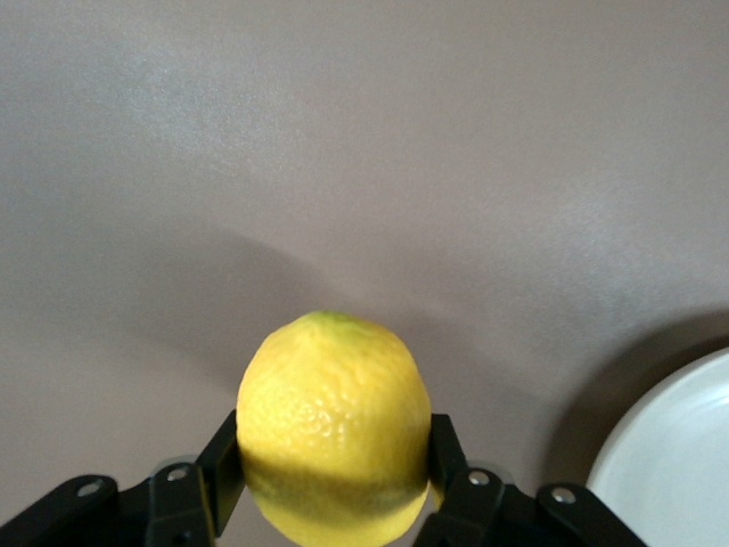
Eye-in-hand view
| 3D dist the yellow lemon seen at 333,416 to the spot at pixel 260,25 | 18 centimeters |
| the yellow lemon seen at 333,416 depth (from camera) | 11 centimeters |
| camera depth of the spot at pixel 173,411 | 23 centimeters |
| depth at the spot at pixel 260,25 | 20 centimeters |
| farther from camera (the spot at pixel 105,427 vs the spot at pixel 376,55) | the spot at pixel 105,427 |
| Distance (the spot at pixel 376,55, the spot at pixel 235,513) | 25 centimeters |
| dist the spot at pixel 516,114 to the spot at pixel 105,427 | 26 centimeters |
